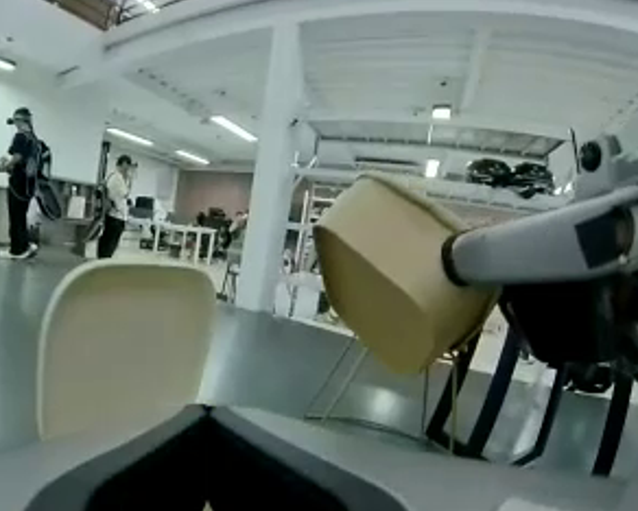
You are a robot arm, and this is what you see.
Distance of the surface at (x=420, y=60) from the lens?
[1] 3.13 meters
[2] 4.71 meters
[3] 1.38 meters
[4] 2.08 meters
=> 1
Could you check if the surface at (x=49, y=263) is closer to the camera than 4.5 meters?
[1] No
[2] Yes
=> 2
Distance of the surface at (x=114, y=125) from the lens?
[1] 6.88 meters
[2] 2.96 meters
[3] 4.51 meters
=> 3
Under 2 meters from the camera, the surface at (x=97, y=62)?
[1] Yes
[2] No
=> 2
